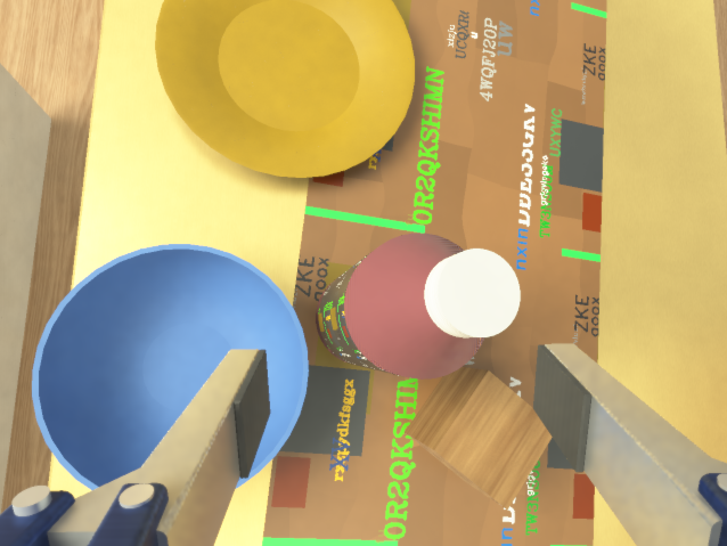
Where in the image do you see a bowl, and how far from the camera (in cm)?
[158, 355], 30.2 cm

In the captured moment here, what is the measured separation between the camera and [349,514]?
31.8 centimetres

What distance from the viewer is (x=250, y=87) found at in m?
0.339

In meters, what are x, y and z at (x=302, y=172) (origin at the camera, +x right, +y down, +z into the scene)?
(-0.041, -0.068, 0.325)

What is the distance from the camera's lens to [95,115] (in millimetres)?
318

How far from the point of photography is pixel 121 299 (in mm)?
286

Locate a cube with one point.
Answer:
(481,432)

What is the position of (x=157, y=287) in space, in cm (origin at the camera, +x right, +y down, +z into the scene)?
(-12.7, 0.9, 29.6)

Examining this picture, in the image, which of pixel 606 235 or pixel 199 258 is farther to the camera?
pixel 606 235

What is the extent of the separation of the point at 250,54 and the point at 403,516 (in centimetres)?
34.0

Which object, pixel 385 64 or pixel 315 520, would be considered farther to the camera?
pixel 385 64

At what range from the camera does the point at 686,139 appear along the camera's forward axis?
426mm

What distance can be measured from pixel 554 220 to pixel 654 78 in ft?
0.575

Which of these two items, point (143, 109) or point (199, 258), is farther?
point (143, 109)

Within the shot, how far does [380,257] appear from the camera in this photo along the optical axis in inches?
8.14

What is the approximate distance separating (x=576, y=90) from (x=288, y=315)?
31.2cm

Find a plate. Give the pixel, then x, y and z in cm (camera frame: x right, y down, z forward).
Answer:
(287, 79), at (-5.5, -14.0, 34.6)

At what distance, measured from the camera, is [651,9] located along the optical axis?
43.7 centimetres

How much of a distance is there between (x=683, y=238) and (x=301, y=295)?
0.329 meters

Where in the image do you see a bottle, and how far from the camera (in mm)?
[400, 303], 186 mm

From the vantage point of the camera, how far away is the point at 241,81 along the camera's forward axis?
33.8 cm
